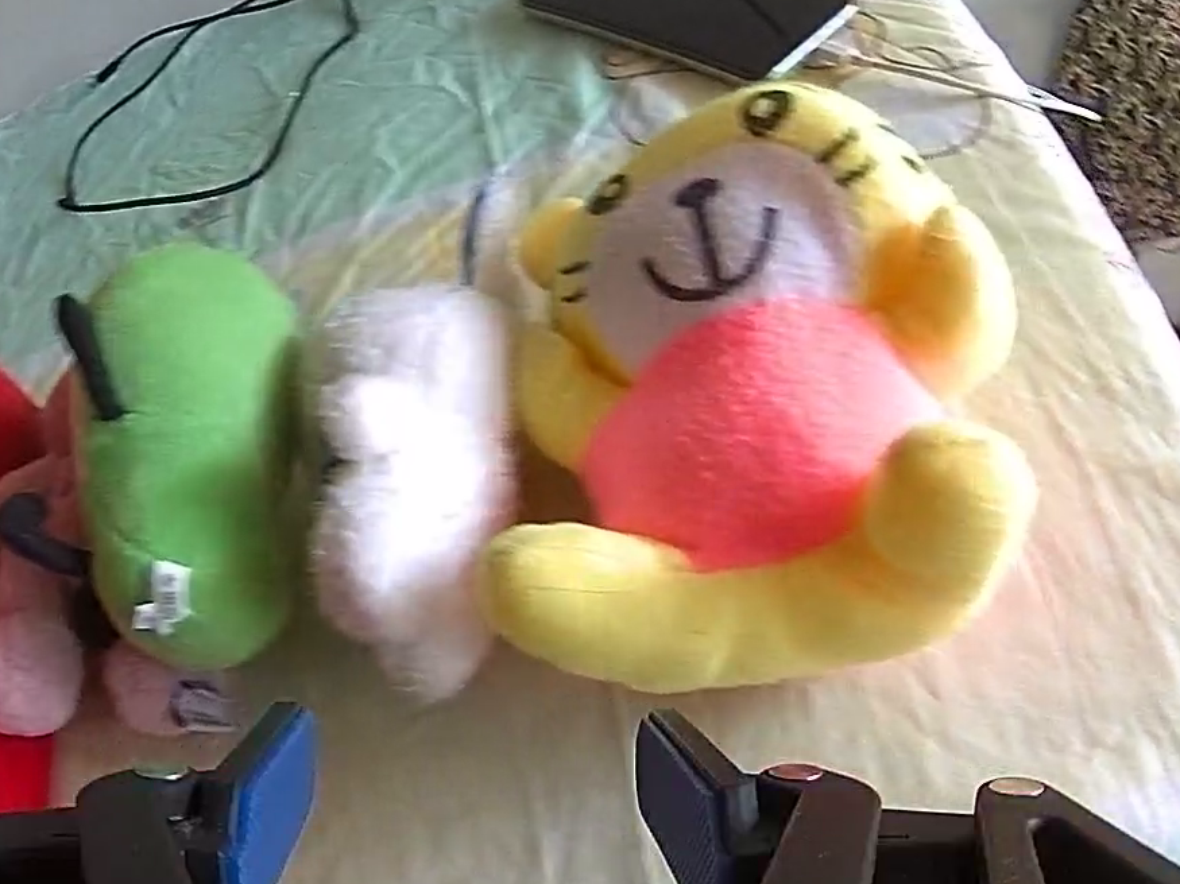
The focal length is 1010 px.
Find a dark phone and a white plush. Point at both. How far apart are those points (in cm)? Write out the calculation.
Dark phone: pixel (688, 7), depth ≈ 42.1 cm
White plush: pixel (411, 483), depth ≈ 24.5 cm
Difference in the image plane ≈ 24.6 cm
Depth difference = 42.1 − 24.5 = 17.6 cm
Distance = √(difference in the image plane² + depth difference²) = √(24.6² + 17.6²) = 30.2 cm
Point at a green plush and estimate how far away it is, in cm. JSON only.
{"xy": [189, 483], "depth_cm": 26.9}
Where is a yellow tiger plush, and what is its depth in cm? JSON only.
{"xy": [762, 429], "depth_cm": 22.2}
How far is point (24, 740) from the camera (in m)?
0.318
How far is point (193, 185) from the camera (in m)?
0.504
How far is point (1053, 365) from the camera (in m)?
0.275
